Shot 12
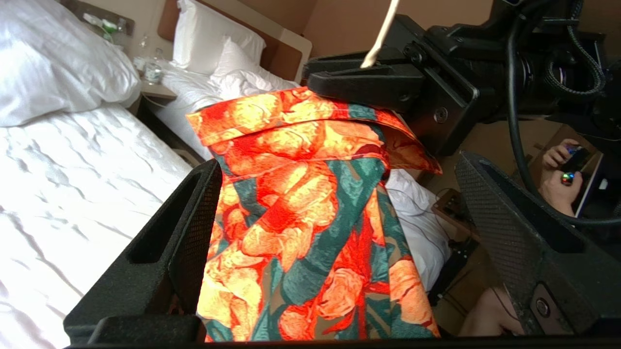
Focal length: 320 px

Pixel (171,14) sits 1872 millimeters from the camera.
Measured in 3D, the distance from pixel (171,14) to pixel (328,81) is 2120 millimeters.
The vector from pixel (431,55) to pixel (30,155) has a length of 808 millimeters.
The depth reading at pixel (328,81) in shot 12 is 168 millimeters.
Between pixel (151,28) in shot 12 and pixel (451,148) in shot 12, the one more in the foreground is pixel (451,148) in shot 12.
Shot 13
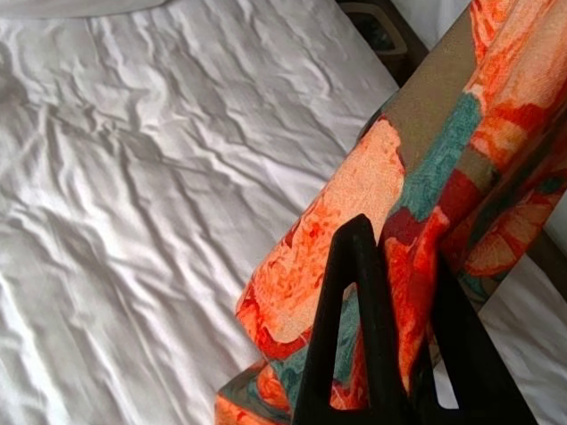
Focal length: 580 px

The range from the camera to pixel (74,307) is 611 millimeters.
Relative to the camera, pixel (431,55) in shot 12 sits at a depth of 192 millimeters.
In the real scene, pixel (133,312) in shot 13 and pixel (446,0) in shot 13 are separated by 1241 millimeters, point to point.
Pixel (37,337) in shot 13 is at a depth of 583 millimeters.
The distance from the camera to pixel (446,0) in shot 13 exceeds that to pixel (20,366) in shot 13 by 938 millimeters.
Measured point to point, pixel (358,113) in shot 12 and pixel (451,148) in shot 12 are 64 millimeters apart.
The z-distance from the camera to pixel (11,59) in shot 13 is 808 millimeters.
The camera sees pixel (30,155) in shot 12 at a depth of 652 millimeters.
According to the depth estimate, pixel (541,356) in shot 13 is 707 millimeters from the camera.
